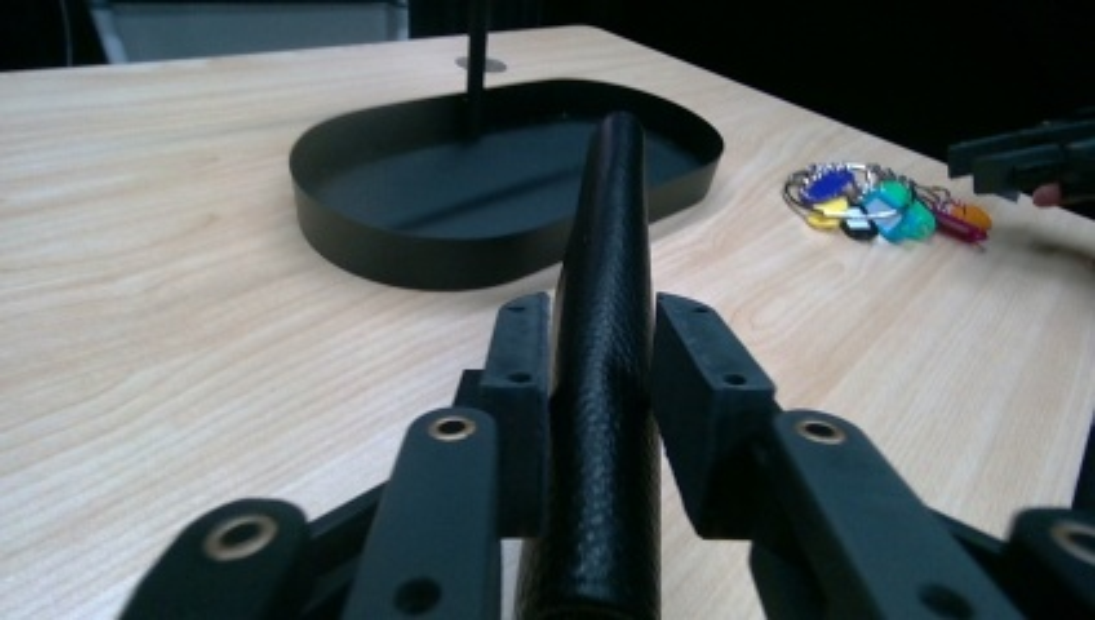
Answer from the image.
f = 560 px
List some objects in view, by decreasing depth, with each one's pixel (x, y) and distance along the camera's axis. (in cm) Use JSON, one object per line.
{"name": "colorful key bunch", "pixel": [858, 200], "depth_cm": 39.5}
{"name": "black oval tray", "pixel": [399, 195], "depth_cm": 32.6}

